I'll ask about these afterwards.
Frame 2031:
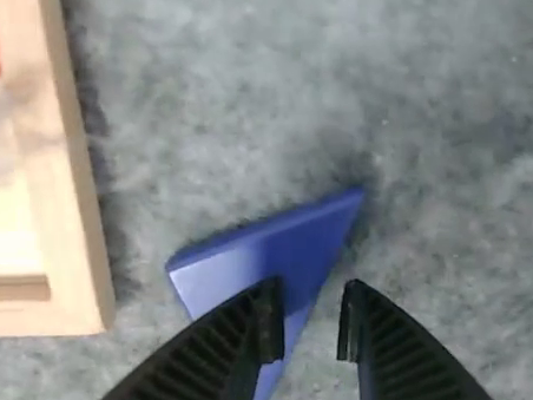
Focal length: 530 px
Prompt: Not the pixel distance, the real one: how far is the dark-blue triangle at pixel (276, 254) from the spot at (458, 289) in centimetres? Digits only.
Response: 4.3

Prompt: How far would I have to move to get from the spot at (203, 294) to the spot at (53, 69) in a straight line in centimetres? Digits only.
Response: 5.7

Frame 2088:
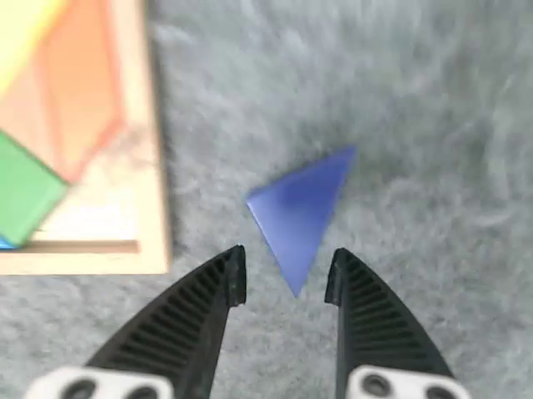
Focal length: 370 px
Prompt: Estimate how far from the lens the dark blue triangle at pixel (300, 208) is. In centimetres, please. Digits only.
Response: 15.3

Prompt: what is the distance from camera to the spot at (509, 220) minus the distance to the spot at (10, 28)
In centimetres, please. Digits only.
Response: 2.9

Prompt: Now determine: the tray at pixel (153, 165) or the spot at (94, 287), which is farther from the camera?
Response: spot at (94, 287)

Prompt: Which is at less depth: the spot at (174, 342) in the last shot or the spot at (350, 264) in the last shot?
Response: spot at (174, 342) in the last shot

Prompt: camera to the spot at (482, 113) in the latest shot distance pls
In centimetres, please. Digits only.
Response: 14.7

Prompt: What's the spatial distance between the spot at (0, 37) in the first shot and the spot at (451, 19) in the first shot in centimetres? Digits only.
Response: 8.5

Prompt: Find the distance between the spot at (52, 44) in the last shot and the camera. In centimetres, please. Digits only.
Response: 13.2

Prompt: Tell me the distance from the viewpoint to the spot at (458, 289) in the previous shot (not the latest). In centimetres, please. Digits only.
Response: 12.1

